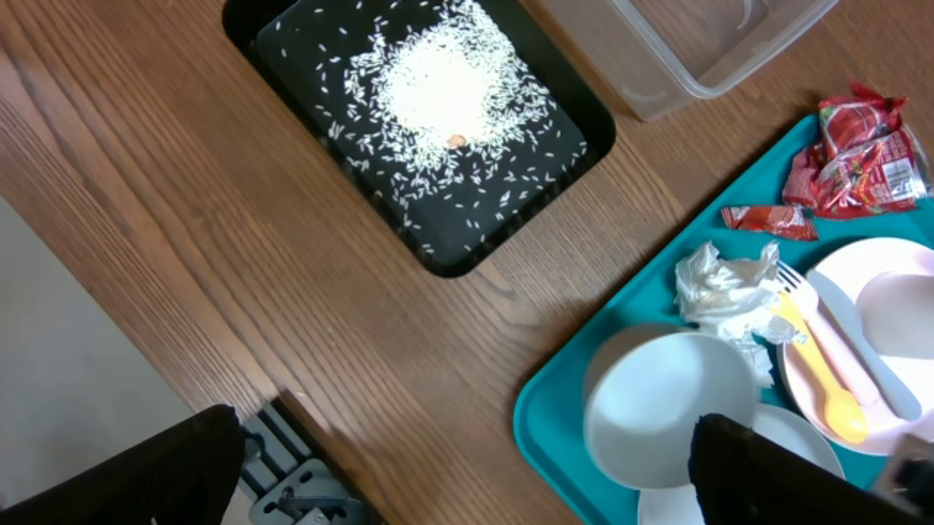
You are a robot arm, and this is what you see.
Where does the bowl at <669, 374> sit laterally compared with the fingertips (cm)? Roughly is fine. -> Right: 15 cm.
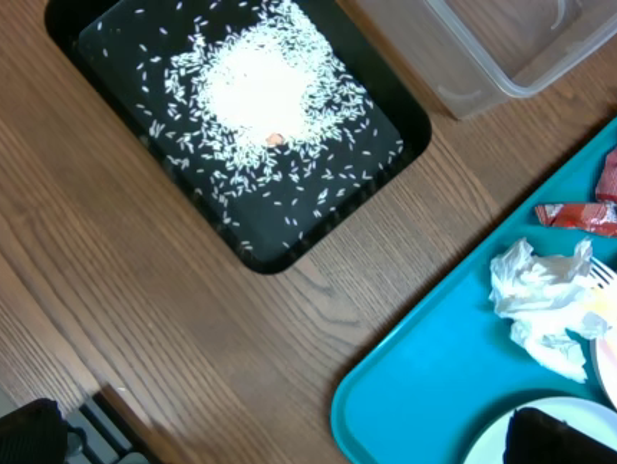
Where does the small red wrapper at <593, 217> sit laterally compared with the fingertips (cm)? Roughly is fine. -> Right: 26 cm.
